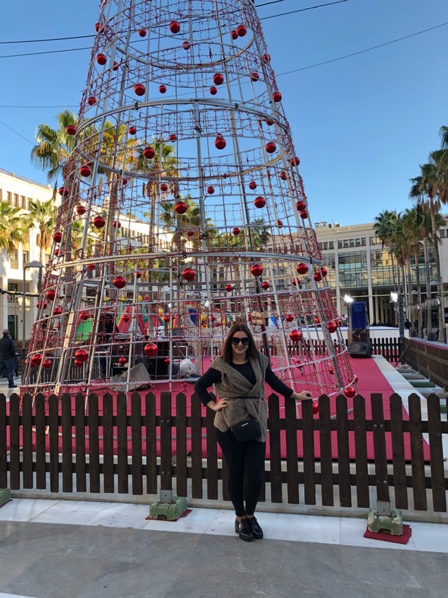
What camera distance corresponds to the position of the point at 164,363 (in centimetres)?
1155

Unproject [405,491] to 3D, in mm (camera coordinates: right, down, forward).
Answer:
(1570, 1665, 4273)

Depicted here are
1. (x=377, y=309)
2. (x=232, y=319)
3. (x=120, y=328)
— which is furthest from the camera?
(x=377, y=309)

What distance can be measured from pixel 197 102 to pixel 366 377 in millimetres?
8202

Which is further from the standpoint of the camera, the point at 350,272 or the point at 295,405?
the point at 350,272

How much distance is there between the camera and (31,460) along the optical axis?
5160 mm

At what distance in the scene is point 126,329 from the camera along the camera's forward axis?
39.4 feet

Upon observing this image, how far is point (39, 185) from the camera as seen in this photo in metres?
47.8

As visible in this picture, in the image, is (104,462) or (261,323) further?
(261,323)

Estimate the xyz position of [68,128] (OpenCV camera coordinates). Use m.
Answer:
(-2.37, -2.59, 7.52)

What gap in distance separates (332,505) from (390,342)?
56.8 feet

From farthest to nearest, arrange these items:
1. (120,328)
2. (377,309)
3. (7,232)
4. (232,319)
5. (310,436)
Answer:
1. (377,309)
2. (7,232)
3. (232,319)
4. (120,328)
5. (310,436)

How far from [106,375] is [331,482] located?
6852mm

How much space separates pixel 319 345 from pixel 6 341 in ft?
30.5

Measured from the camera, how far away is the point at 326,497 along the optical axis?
14.6 feet

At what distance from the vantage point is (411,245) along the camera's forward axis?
52.8 meters

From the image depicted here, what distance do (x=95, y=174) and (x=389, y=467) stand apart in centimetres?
564

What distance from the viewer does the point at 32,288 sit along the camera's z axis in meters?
48.0

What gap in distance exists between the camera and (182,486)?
4762 mm

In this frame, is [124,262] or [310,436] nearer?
[310,436]

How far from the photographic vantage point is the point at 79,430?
16.4ft

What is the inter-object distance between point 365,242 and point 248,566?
7788cm

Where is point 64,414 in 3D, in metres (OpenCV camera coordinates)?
(-1.62, 1.17, 5.02)
